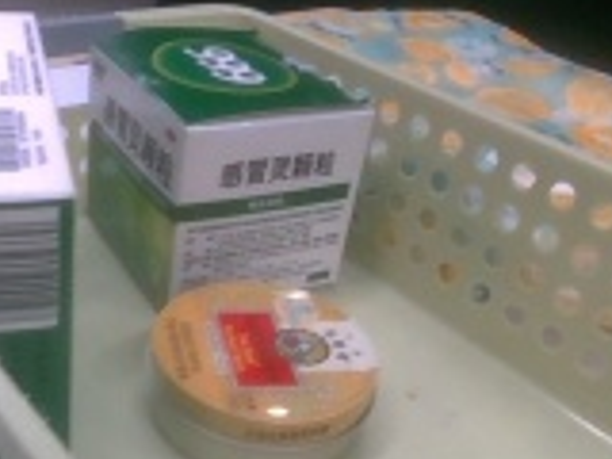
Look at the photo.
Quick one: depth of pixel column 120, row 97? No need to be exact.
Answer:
298 mm.
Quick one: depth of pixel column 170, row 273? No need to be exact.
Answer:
284 mm.
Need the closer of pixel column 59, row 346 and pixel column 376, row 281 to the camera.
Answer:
Pixel column 59, row 346.
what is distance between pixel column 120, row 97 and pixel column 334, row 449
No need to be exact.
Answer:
147 mm.
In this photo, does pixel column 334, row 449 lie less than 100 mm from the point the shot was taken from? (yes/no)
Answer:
No.
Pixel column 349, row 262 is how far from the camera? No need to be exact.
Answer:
350 mm.
